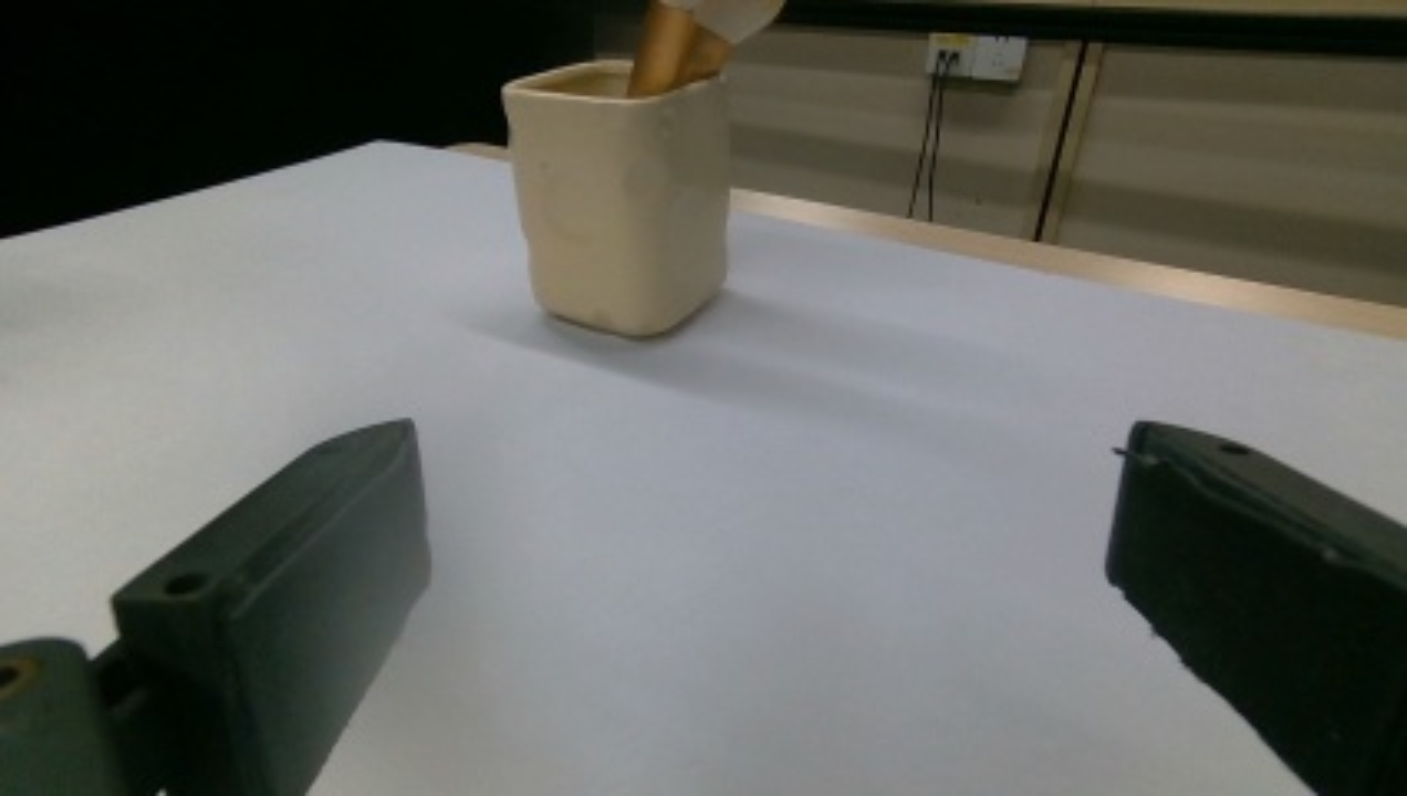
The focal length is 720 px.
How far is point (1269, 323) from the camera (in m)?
0.341
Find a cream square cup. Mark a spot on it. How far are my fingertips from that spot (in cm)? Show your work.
Where the fingertips would meet: pixel (759, 438), depth: about 11.2 cm
Cream square cup: pixel (618, 157), depth: about 28.7 cm
Forward = object depth - fingertip depth = 28.7 - 11.2 = 17.5 cm
Right of the fingertips: about -4.2 cm
Down from the fingertips: about -10.1 cm
Total distance = sqrt(forward^2 + right^2 + down^2) = sqrt(17.5^2 + (-4.2)^2 + (-10.1)^2) = 20.6 cm
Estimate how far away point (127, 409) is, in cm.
30.0
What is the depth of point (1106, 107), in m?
1.277
